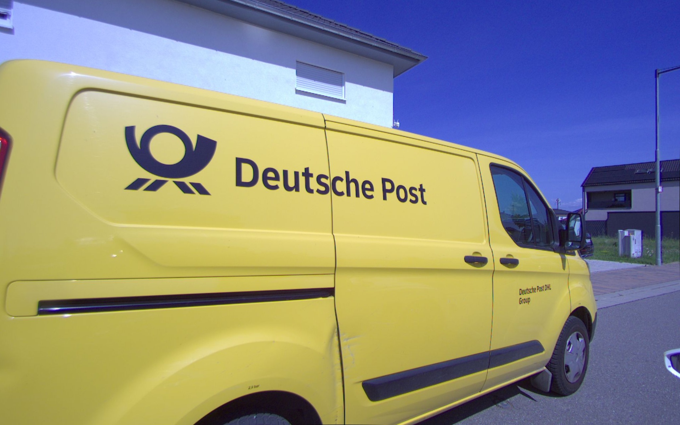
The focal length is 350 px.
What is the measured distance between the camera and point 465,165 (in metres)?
2.37

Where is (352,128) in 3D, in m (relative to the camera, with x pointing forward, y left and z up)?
(1.77, -0.05, 0.42)

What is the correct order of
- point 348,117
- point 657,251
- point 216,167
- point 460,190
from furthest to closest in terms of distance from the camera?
point 657,251
point 460,190
point 348,117
point 216,167

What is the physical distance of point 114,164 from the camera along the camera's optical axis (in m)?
1.36

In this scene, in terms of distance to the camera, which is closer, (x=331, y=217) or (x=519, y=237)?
(x=331, y=217)

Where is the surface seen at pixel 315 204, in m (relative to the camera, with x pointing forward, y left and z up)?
(1.44, 0.11, 0.04)

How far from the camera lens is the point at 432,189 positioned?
2132mm

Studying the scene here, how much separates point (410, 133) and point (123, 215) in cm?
155

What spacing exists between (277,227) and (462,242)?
1.27 metres

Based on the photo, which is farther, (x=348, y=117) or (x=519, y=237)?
(x=519, y=237)

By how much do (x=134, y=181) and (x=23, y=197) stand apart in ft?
1.09

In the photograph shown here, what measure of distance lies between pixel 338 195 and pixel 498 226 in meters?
1.41

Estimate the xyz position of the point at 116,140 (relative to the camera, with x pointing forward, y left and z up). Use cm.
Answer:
(160, 104, 33)

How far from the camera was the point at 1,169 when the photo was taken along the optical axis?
3.93 feet

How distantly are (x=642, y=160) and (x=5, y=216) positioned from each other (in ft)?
197

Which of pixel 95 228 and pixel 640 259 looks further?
pixel 640 259

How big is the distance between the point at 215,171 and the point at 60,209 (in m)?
0.67

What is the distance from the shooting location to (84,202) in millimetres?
1295

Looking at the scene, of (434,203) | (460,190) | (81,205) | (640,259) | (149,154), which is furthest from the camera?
(640,259)

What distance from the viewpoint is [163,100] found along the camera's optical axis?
1743 millimetres

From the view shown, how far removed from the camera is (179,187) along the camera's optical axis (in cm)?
145

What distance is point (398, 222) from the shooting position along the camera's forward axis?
6.19 feet

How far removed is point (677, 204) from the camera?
129 ft
